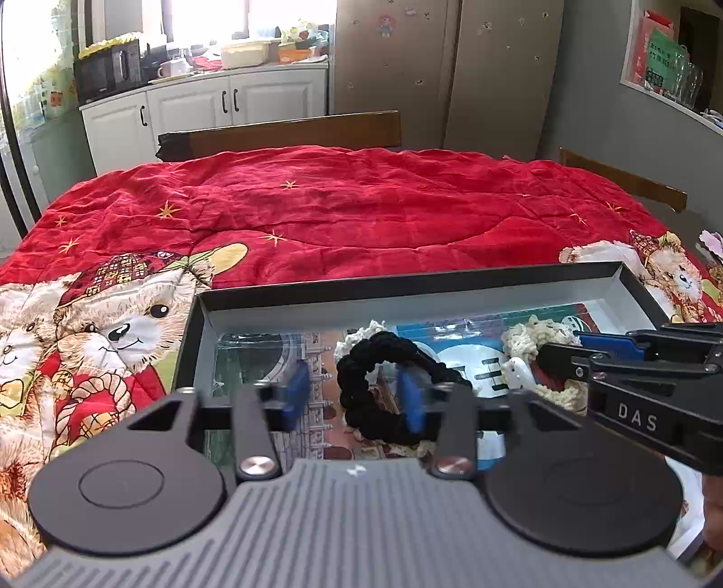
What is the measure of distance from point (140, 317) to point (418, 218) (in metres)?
0.252

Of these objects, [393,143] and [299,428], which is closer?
[299,428]

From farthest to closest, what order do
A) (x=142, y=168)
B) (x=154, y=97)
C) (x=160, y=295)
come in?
(x=154, y=97)
(x=142, y=168)
(x=160, y=295)

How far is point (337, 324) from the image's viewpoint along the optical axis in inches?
7.72

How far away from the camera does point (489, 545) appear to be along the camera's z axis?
37mm

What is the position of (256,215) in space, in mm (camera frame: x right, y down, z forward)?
(-95, -68, 302)

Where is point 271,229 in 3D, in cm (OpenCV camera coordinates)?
(-7.6, -5.1, 29.0)

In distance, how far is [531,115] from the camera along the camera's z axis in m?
1.153

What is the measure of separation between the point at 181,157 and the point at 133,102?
4.104ft

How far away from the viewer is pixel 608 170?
22.53 inches

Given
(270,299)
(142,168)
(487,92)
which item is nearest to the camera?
(270,299)

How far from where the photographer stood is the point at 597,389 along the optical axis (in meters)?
0.104

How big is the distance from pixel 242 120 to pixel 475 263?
4.958 feet

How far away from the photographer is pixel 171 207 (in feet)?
0.989

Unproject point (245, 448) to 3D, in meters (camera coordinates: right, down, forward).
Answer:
(-0.025, 0.036, 0.066)

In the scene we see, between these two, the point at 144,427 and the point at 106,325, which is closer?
the point at 144,427

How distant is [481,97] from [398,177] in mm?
1048

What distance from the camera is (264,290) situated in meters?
0.178

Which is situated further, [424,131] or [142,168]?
[424,131]

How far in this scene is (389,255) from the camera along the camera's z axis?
0.872ft

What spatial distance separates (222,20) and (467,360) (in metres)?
2.129

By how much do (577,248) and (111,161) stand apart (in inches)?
80.35

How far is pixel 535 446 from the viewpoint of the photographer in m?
0.061
